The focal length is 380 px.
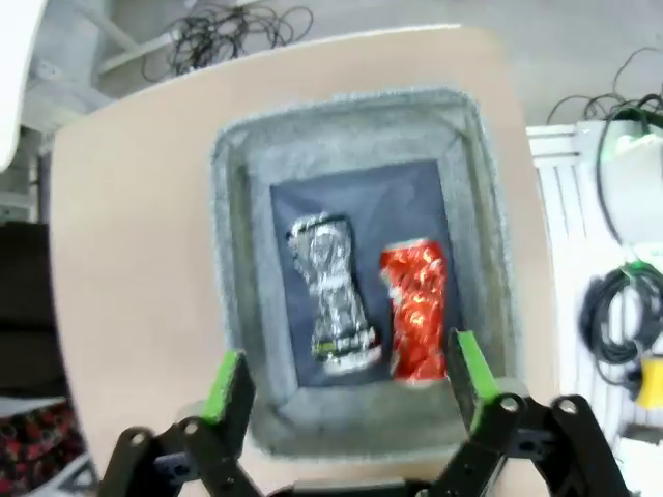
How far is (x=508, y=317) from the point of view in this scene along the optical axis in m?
0.256

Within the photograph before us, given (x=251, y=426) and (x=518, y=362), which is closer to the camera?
(x=518, y=362)

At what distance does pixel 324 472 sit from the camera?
1.147ft

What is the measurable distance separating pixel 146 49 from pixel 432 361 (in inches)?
65.95

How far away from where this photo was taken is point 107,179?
0.400 meters

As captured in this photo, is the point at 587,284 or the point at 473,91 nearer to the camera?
the point at 473,91

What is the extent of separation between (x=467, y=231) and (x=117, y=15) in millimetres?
1966

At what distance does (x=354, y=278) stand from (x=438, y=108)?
6.57 inches

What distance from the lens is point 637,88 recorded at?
3.207 feet

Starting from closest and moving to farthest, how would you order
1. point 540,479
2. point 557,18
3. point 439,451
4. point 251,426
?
point 439,451 → point 251,426 → point 540,479 → point 557,18

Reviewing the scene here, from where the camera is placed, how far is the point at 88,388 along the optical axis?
1.302 feet

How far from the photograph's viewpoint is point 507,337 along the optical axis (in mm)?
258

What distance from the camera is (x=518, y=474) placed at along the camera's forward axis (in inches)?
12.59

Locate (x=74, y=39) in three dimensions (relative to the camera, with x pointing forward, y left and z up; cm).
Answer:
(124.1, 119.5, 99.5)

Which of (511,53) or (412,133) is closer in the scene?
(412,133)

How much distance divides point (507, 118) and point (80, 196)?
51.0cm

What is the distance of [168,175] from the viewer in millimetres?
385

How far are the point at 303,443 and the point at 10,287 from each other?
0.679 m

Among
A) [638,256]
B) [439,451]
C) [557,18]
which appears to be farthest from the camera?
[557,18]

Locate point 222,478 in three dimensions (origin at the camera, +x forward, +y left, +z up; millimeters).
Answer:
(78, 27, -55)

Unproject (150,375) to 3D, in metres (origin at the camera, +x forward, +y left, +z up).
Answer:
(0.382, 0.207, -0.139)

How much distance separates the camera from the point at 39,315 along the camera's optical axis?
62.0 cm

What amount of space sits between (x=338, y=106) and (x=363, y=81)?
9.7 centimetres
